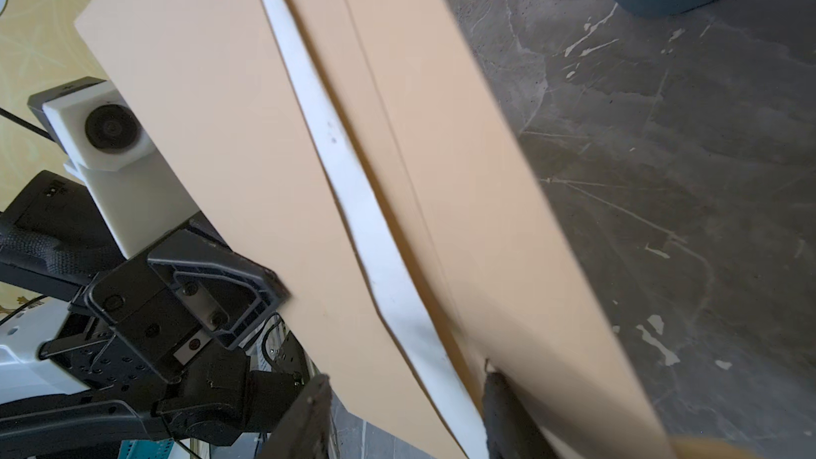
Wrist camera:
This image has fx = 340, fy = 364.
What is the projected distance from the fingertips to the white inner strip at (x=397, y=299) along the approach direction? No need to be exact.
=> Something like 2 cm.
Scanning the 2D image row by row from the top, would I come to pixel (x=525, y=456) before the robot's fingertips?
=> No.
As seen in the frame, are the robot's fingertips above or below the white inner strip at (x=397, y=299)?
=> In the frame, the robot's fingertips are below the white inner strip at (x=397, y=299).
